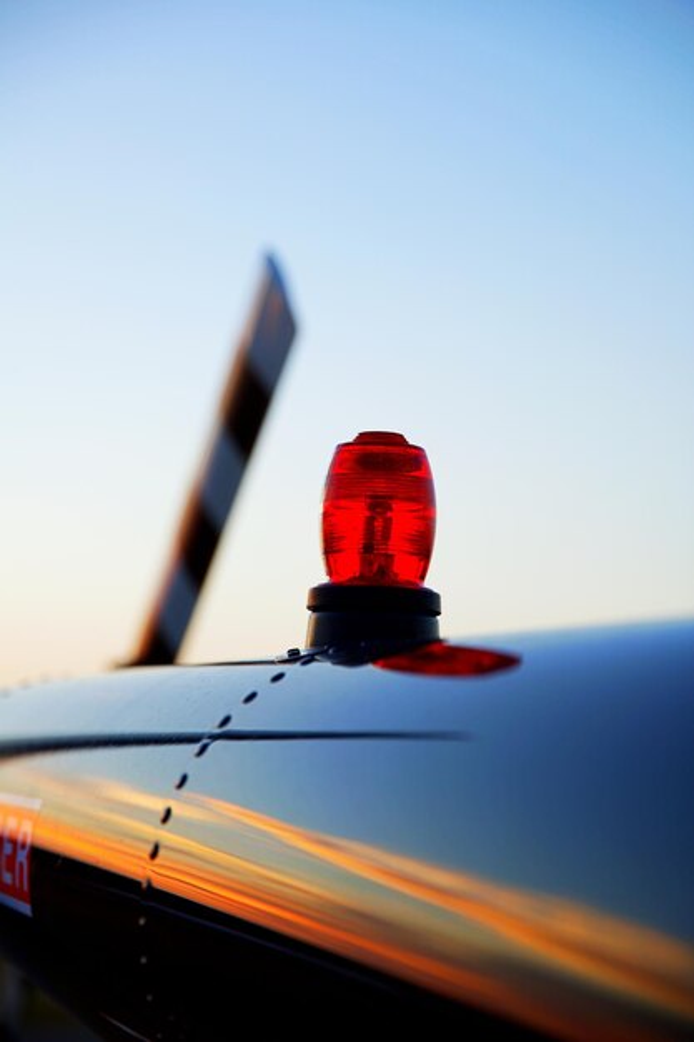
Which one's further back, the red plastic lens at pixel (378,511) or the spot at pixel (411,764)? red plastic lens at pixel (378,511)
Pick the farther one: the black rubber base at pixel (371,615) or the spot at pixel (568,756). black rubber base at pixel (371,615)
Could you estimate how far the spot at pixel (273,786) is from the camera (feet)? Leave out the unit. 4.4
From this vantage point, how far off is the spot at pixel (315,889) (feet)? Leave out the unit. 4.2
